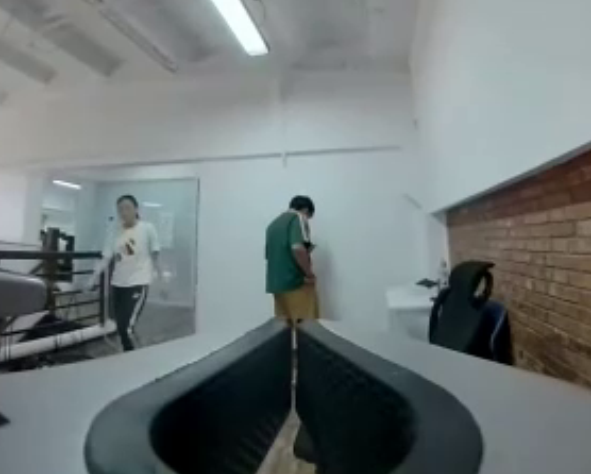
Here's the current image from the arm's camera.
> Which one is farther, camera-wise: the spot at pixel [392, 18] or the spot at pixel [400, 124]? Reply in plain English.
Between the spot at pixel [392, 18] and the spot at pixel [400, 124], the greater distance from the camera belongs to the spot at pixel [400, 124].
> Depth estimate for the spot at pixel [285, 256], please. Answer in m. Reply in plain English.
The estimated depth of the spot at pixel [285, 256] from the camera is 2.60m.
> So how far away from us is the spot at pixel [549, 141] in this picture (m)? Reply in plain English.
The spot at pixel [549, 141] sits 0.82m from the camera.
